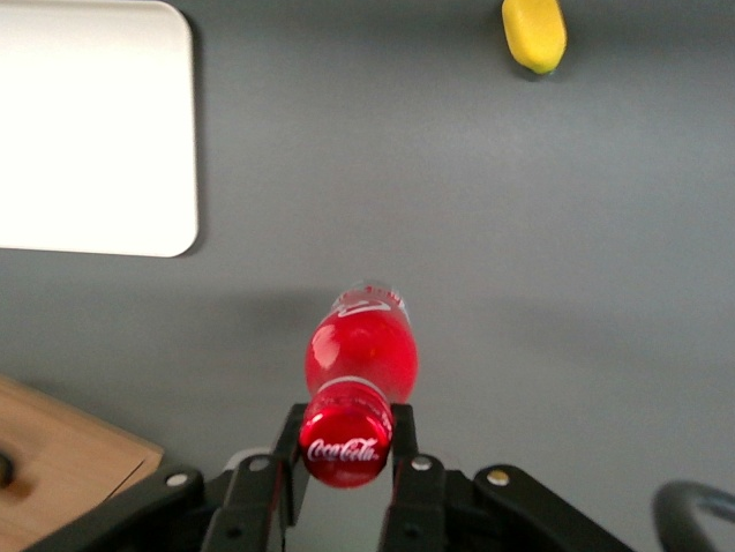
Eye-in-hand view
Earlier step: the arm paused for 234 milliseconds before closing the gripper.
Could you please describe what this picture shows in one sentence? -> A black robot gripper holds a red Coca-Cola bottle above a grey surface, with a white tray-like object, a yellow object and part of a wooden item also in view.
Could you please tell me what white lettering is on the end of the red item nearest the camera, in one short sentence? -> The white lettering reads "Coca-Cola".
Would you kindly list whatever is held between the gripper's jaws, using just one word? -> Bottle
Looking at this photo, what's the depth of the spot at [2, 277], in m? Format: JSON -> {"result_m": 0.502}
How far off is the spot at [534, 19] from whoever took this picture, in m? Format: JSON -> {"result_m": 0.378}
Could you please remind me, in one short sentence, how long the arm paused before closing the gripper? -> The arm paused for 234 milliseconds.
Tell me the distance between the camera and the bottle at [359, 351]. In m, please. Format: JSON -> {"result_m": 0.173}
